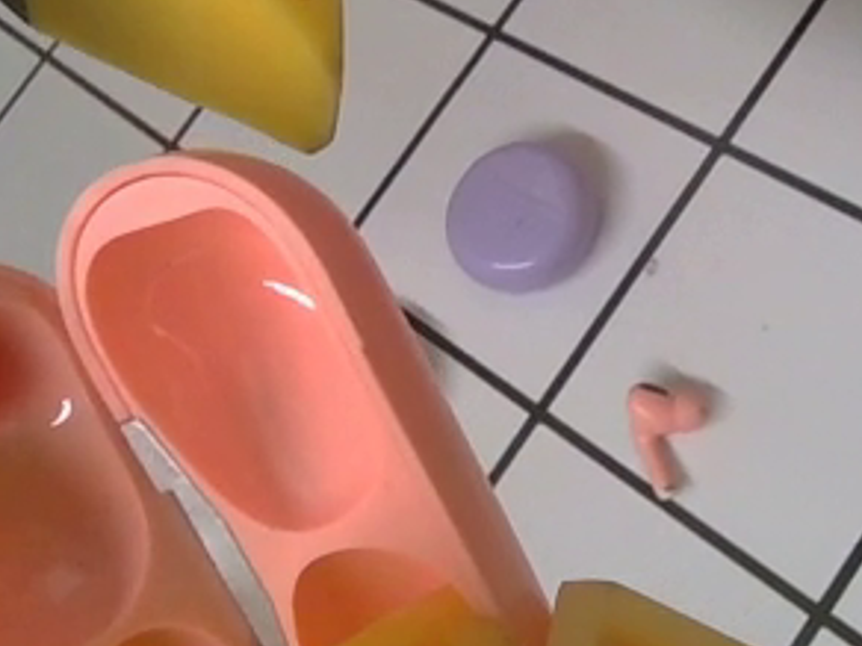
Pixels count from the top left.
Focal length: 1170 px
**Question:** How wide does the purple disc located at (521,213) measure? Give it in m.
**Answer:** 0.048 m

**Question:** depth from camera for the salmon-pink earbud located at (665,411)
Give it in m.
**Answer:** 0.325 m

